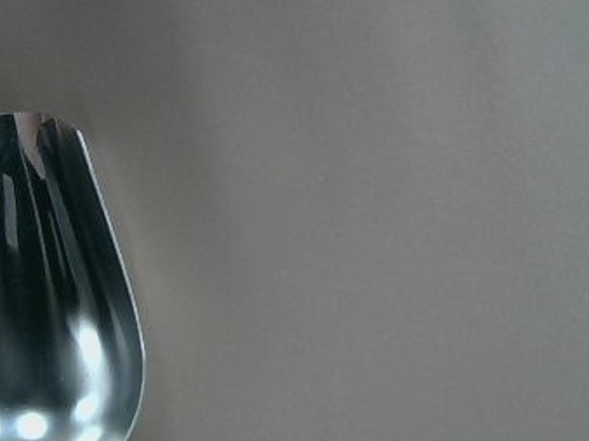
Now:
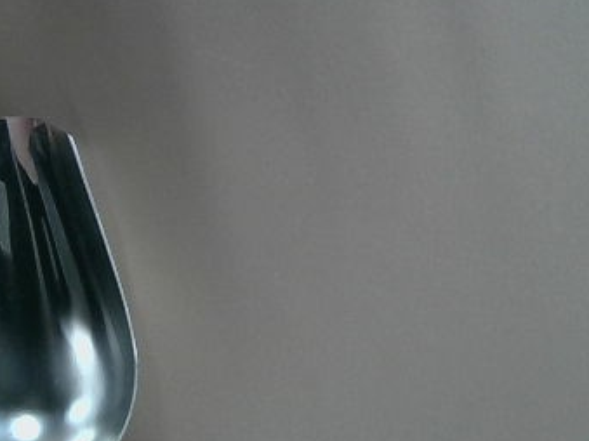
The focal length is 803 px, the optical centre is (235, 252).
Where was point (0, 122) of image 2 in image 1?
[8, 117]
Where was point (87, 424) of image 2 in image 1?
[93, 422]
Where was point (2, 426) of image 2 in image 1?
[8, 423]
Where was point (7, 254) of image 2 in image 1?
[14, 250]
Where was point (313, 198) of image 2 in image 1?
[322, 196]
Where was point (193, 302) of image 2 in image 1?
[201, 300]
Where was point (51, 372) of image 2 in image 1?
[57, 369]
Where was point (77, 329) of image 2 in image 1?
[84, 326]
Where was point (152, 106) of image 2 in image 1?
[160, 102]
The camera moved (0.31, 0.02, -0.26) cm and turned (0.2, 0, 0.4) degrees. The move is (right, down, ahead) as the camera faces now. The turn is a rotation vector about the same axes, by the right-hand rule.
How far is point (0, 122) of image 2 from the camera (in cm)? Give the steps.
In image 1: (8, 117)
Lens distortion: small
Without the rotation = (8, 117) rotated by (-0.2, 0, -0.4) degrees = (7, 121)
Parallax in x = 7 − 0 = 7 px, too small to triangulate
Depth by eye ≈ 31.5 cm
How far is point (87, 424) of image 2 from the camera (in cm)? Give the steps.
In image 1: (93, 422)
Lens distortion: small
Without the rotation = (93, 422) rotated by (-0.2, 0, -0.4) degrees = (94, 426)
Parallax in x = 94 − 87 = 7 px, too small to triangulate
Depth by eye ≈ 29.6 cm
